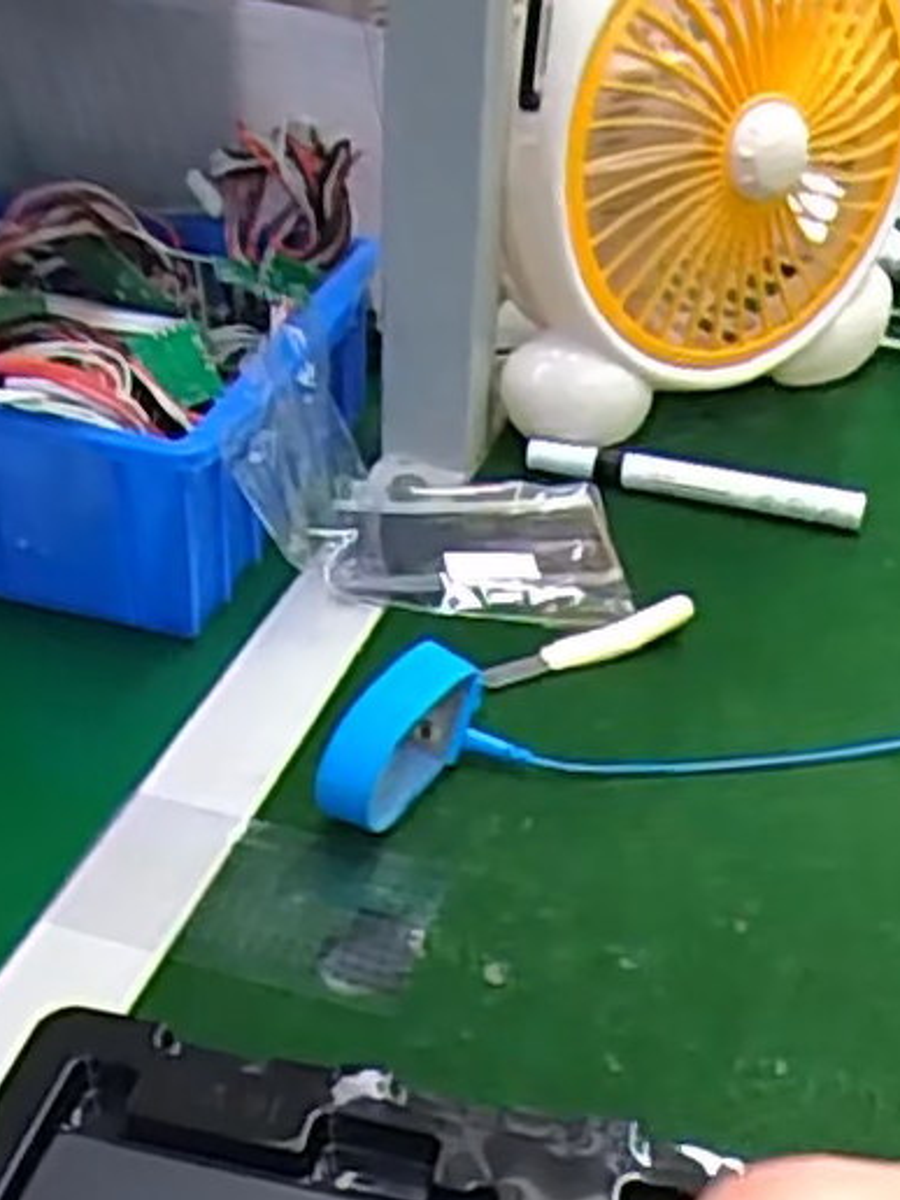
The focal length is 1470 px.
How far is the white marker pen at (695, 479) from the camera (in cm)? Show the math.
Opposite edges: (523, 449), (865, 514)
Real size across the view: about 14.7 cm
Size in pixels = sqrt((865 - 523)^2 + (514 - 449)^2) = 348 px
Depth = focal length * real size / size in pixels = 1470 * 14.7 / 348 = 62.1 cm
